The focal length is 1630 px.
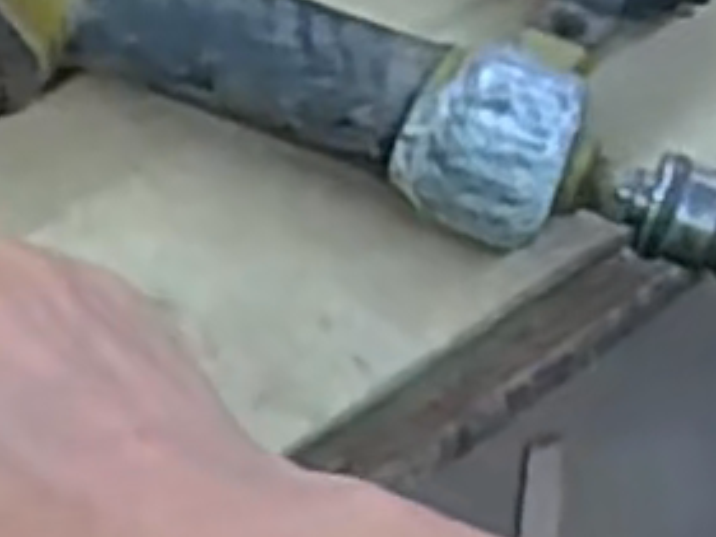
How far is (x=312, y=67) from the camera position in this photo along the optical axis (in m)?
0.358

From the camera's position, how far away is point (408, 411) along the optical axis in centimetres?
37.2

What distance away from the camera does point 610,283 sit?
0.413 meters

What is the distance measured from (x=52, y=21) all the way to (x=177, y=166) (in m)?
0.047

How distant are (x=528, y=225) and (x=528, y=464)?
2.572 feet

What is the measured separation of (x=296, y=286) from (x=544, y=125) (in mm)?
67

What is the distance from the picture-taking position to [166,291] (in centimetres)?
36.5

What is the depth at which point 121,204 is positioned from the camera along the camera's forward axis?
1.237 ft

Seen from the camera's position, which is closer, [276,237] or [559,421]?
[276,237]

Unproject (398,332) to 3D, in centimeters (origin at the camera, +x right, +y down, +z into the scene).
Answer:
(0.9, 1.4, 36.7)

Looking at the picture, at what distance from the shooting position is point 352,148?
360mm

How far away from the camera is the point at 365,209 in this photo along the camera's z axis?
38.1cm

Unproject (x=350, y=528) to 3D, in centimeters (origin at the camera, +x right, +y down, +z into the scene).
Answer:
(-0.1, 4.0, 25.0)

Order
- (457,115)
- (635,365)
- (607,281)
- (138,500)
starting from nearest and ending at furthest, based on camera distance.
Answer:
(138,500) → (457,115) → (607,281) → (635,365)

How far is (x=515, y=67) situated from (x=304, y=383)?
83 mm

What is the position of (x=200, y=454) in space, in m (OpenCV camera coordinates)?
(-0.025, 0.029, 0.253)

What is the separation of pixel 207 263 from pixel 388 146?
5.0 cm

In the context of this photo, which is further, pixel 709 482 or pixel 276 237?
pixel 709 482

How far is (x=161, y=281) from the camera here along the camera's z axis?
367 millimetres

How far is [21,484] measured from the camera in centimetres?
24.2

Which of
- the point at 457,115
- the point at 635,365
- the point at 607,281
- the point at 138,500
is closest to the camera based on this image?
the point at 138,500

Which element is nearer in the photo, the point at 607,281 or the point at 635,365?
the point at 607,281
